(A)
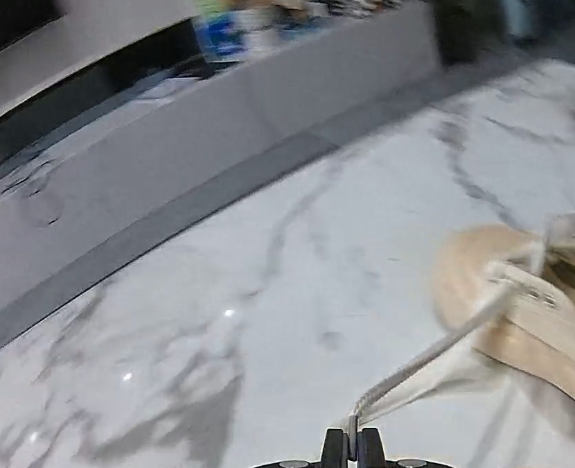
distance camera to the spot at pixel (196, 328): 48.0cm.
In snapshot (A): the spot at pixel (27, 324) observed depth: 136.3cm.
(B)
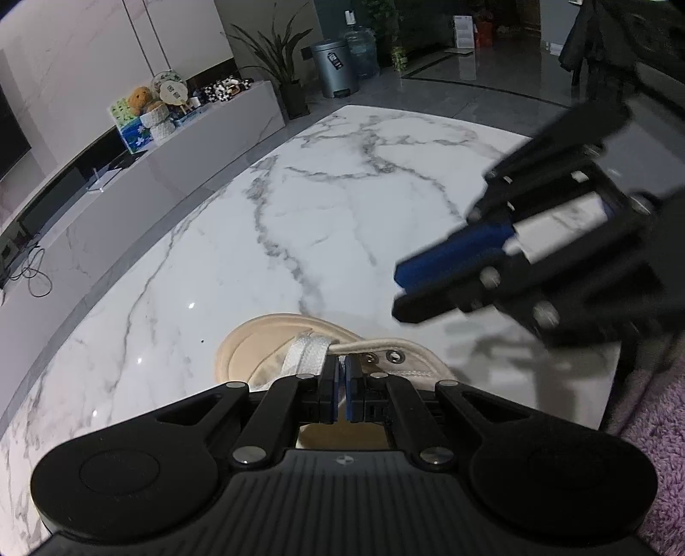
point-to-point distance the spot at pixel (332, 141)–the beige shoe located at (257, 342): 42.3cm.
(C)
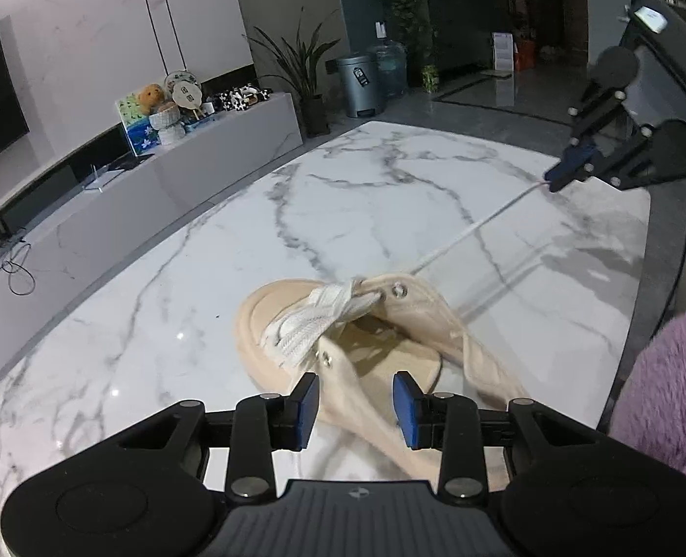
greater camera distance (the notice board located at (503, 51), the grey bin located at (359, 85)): The notice board.
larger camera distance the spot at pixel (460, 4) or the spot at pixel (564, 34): The spot at pixel (564, 34).
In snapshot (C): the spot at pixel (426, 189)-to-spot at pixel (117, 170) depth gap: 85.5cm.
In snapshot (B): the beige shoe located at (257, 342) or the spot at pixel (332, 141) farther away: The spot at pixel (332, 141).
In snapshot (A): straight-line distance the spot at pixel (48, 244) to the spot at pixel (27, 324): 24.4cm.
